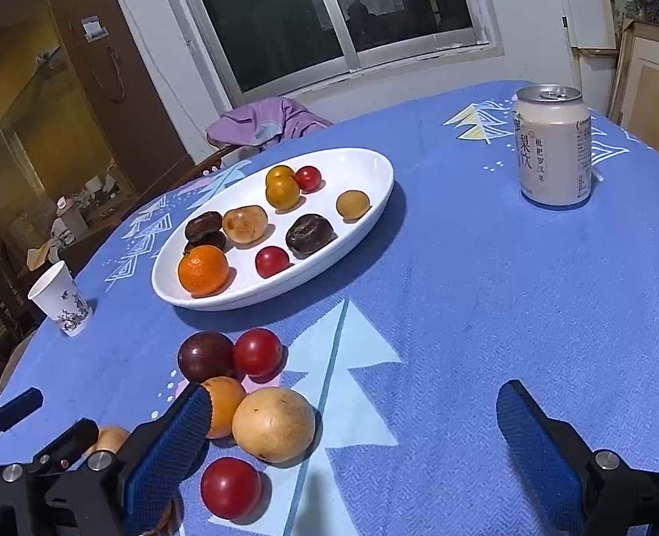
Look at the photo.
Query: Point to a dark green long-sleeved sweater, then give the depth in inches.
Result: not found
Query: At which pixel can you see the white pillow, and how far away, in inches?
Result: not visible
Query: Find the paper cup and give the pixel.
Result: (60, 299)
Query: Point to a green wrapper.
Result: no green wrapper in this image
Query: How far does the camera sit from the dark plum located at (204, 355)? A rough figure will do.
Result: 8 inches
